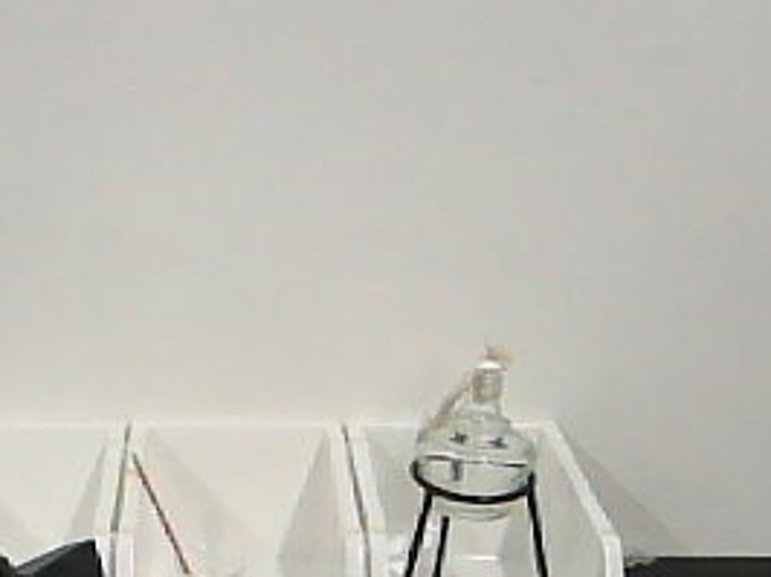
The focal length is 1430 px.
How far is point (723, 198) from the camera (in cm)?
98.6
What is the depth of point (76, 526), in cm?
106.3
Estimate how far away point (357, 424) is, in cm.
103.5
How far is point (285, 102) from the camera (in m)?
0.95
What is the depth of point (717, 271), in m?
1.00
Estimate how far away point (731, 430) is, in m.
1.05
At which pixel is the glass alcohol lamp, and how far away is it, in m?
(476, 462), 0.943 m
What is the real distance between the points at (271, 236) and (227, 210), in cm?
3.5
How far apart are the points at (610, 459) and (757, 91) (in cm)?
27.4
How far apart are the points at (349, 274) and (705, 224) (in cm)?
24.9
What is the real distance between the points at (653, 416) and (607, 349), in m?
0.07
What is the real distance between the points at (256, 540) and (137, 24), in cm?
38.0
